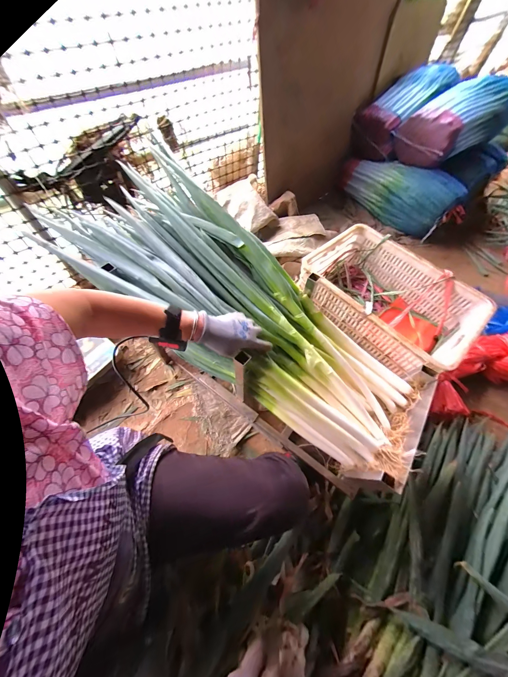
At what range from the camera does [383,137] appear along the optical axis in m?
1.192

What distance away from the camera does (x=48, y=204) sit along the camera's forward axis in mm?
739

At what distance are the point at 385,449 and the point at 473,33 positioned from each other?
9.007ft

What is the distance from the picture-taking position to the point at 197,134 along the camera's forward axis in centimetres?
93.8

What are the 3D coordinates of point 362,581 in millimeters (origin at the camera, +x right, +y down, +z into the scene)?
(277, 619, 605)

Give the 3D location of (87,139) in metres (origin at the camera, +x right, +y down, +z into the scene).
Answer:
(-0.507, -0.607, 0.722)

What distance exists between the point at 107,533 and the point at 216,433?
1.767 feet

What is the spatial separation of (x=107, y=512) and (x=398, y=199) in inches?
59.58

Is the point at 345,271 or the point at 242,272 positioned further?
the point at 345,271

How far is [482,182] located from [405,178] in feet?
1.273

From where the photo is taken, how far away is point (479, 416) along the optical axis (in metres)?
0.840

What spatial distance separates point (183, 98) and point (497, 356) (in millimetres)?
1451

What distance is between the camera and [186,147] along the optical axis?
99.2 centimetres

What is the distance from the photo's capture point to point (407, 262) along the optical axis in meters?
0.832

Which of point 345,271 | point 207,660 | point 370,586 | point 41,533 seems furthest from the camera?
point 345,271

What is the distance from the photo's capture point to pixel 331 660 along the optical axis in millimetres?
533

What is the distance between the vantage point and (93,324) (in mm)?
356

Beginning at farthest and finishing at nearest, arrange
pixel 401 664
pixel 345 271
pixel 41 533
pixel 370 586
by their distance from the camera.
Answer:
pixel 345 271 → pixel 370 586 → pixel 401 664 → pixel 41 533

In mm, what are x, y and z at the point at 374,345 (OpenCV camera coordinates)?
(379, 21, 744)

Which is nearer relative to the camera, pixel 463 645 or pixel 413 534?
pixel 463 645

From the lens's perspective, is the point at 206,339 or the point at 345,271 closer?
the point at 206,339

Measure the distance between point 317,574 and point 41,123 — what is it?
1.379 metres

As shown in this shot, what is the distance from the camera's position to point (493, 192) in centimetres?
143.7
